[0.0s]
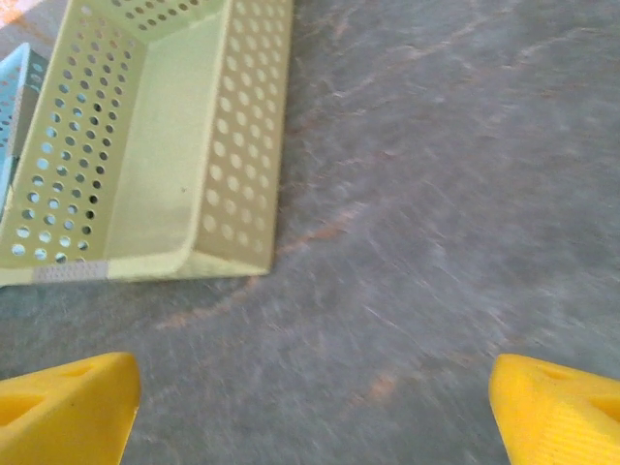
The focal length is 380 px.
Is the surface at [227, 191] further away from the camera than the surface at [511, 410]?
yes
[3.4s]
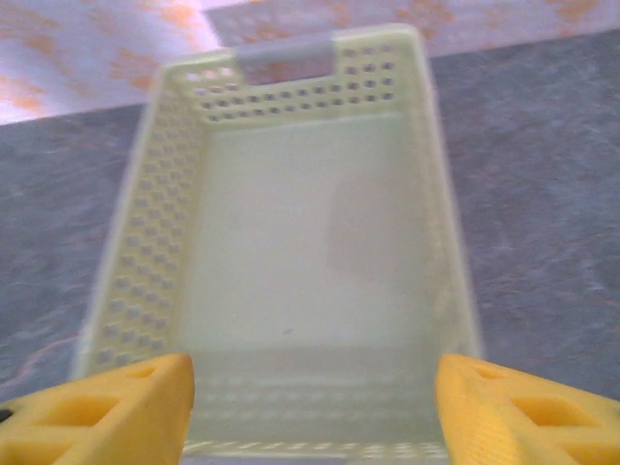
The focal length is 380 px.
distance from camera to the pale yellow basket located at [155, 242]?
The depth is 27.4 cm.
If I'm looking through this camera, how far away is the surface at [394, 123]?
The camera is 34.2 cm from the surface at [394, 123].
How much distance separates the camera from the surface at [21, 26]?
Its depth is about 34.6 cm.
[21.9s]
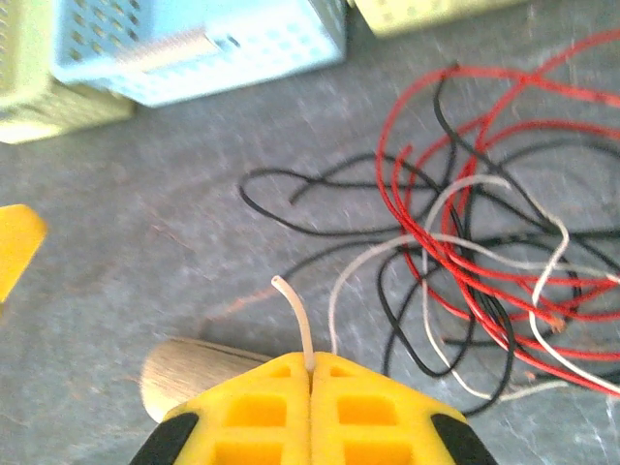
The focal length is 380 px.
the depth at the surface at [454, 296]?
Somewhere near 22.6 cm.
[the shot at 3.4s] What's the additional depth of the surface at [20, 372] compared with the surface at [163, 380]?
It's 22.2 cm deeper.
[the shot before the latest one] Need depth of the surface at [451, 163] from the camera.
About 31.7 cm from the camera.
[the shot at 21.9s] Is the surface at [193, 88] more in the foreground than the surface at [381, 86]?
no
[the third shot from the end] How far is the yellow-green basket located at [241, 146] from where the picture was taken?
Close to 23.3 cm.
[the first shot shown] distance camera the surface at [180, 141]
That's 34.4 cm.
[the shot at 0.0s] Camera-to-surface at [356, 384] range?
Roughly 21.3 cm from the viewpoint.
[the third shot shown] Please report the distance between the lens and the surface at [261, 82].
It's roughly 29.9 cm from the lens.
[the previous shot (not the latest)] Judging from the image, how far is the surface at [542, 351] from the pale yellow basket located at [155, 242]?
approx 27.5 cm
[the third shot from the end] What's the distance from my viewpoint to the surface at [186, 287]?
Close to 29.3 cm.
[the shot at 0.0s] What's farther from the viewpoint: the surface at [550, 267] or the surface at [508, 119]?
The surface at [508, 119] is further away.
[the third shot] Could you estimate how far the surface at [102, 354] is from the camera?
34.0 cm.
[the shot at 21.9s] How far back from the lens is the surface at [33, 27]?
It's about 43.1 cm away.
